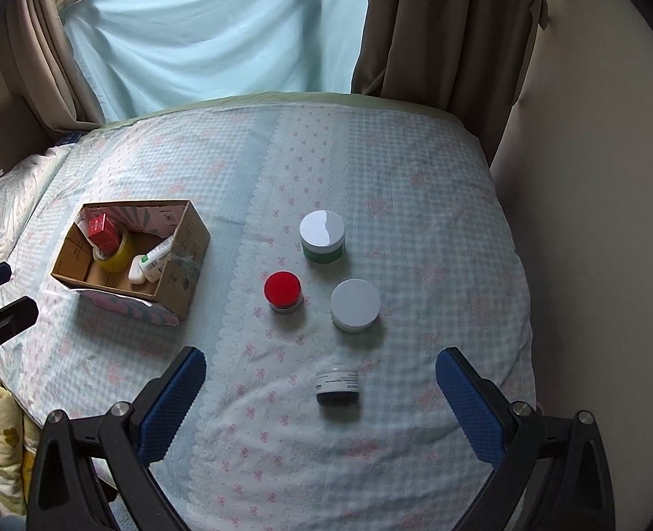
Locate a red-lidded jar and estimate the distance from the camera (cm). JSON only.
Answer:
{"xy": [282, 291], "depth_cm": 37.8}

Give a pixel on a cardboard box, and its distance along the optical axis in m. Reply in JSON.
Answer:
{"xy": [185, 253], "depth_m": 0.382}

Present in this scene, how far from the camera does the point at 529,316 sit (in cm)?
37.6

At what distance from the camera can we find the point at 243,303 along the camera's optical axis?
1.346ft

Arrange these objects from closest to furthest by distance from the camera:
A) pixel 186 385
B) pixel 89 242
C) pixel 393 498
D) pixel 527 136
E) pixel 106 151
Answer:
pixel 186 385, pixel 393 498, pixel 89 242, pixel 527 136, pixel 106 151

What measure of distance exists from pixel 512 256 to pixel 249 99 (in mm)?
803

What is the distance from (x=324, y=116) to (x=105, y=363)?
733mm

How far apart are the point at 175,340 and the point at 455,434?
0.45m

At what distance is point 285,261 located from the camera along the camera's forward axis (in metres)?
0.44

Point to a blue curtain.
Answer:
(208, 35)

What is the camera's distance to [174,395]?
0.08 m

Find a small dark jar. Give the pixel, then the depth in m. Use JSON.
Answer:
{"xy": [338, 386], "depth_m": 0.303}

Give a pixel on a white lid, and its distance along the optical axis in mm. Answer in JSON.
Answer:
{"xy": [322, 237], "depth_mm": 399}

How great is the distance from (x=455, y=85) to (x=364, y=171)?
489mm

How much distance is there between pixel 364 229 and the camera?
0.46m

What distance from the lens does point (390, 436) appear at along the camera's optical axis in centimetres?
29.7

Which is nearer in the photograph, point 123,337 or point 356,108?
point 123,337

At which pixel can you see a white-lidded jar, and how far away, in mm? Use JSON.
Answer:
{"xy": [356, 304], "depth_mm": 364}

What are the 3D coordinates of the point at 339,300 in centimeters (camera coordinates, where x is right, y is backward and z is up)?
(1.7, -36.6, -4.8)

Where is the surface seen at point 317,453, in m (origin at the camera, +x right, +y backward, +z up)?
(-0.010, -0.295, -0.245)

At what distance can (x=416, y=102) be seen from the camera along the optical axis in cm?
70.2

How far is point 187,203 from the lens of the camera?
381 mm
